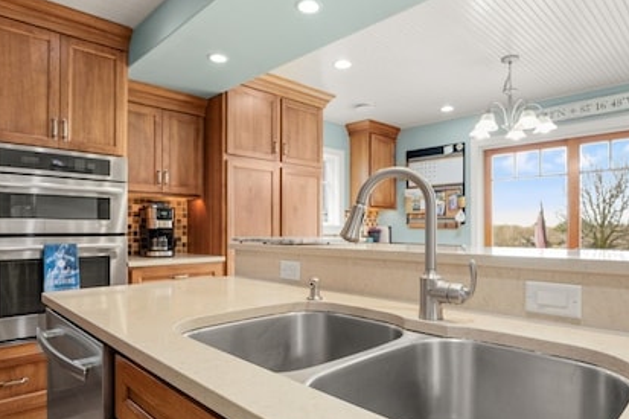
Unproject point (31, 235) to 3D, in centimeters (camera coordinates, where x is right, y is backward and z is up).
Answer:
(-162, -252, -15)

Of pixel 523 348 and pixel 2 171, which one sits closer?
pixel 523 348

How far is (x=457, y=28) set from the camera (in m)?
2.81

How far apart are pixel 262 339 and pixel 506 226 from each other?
160 inches

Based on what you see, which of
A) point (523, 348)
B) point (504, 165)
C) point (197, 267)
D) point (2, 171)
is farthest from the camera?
point (504, 165)

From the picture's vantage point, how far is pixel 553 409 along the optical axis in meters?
0.81

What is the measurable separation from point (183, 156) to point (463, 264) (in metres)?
2.84

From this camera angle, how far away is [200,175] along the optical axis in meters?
3.62

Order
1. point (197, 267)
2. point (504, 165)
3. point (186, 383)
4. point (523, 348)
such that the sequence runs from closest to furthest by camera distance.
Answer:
point (186, 383)
point (523, 348)
point (197, 267)
point (504, 165)

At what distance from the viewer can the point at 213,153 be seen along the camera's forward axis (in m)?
3.54

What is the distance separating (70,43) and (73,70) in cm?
16

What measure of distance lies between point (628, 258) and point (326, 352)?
32.4 inches

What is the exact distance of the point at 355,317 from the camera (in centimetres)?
122

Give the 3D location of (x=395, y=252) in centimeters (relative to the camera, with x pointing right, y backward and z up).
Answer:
(26, -136, -14)

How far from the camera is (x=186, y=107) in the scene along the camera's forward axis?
357 centimetres

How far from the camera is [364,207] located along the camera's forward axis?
112 cm

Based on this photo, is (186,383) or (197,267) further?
(197,267)

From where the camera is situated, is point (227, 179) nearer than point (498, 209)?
Yes

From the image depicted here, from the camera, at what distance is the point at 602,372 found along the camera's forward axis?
0.75 m

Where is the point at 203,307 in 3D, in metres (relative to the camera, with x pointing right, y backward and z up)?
(-0.32, -1.23, -0.28)

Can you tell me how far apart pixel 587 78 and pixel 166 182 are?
3601 millimetres

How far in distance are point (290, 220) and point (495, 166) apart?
245 centimetres

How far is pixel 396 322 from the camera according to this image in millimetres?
1088
